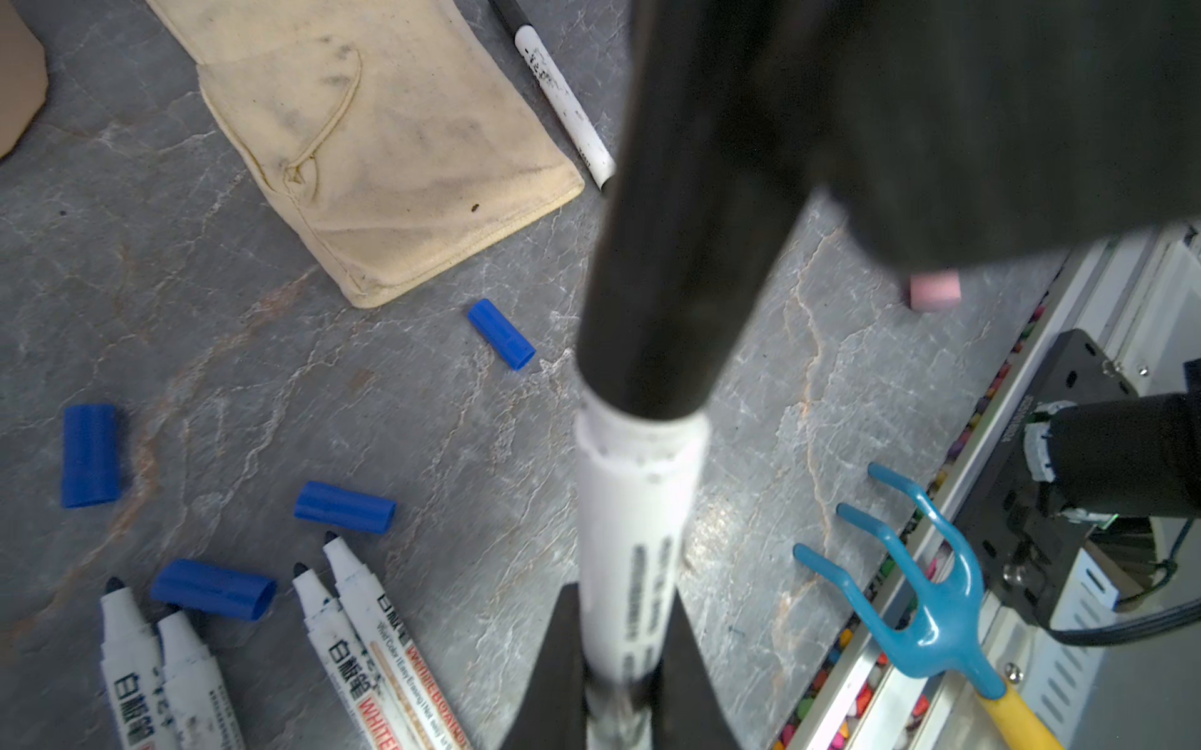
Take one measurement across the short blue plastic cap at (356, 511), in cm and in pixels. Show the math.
Physical size ≈ 3.6 cm
Edges: (298, 497), (391, 520)
Apparent size = √((391 − 298)² + (520 − 497)²) = 96 px
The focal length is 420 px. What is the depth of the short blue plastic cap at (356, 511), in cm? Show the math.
Distance from the camera = focal length × physical size / apparent size = 420 × 3.6 / 96 = 15.8 cm
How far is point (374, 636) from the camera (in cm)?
16.0
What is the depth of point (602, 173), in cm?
23.0
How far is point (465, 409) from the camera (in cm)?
19.8
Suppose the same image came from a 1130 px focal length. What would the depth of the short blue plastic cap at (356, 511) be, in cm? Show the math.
Distance from the camera = focal length × physical size / apparent size = 1130 × 3.6 / 96 = 42.4 cm
